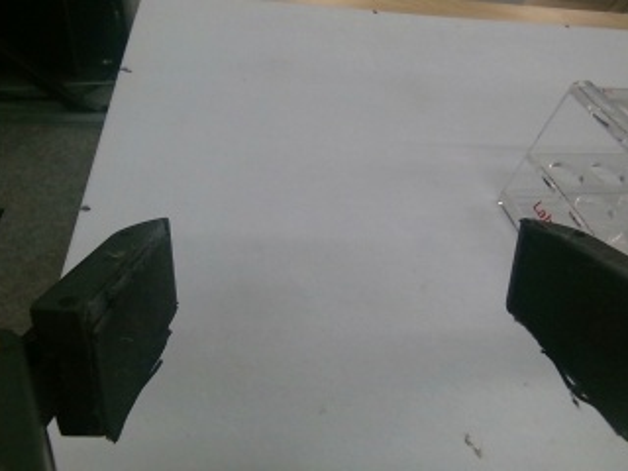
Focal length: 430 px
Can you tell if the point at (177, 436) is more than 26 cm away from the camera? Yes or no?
no
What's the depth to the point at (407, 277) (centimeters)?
19.9 cm or so.
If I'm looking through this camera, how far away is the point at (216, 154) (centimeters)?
23.4 cm, roughly.
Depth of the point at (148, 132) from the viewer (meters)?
The camera is 0.238 m from the point at (148, 132).
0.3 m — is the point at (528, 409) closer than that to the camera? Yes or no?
yes
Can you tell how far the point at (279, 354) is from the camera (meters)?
Roughly 0.165 m.
